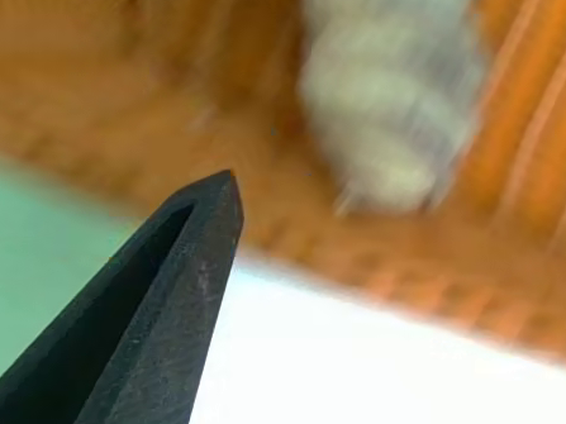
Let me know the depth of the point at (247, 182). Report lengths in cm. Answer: 23.3 cm
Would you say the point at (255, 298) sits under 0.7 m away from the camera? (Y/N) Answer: Y
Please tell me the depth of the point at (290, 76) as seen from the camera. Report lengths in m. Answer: 0.288 m
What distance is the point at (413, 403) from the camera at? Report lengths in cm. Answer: 30.4 cm
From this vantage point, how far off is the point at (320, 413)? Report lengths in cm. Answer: 30.2 cm
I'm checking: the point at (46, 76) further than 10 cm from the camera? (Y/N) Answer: Y
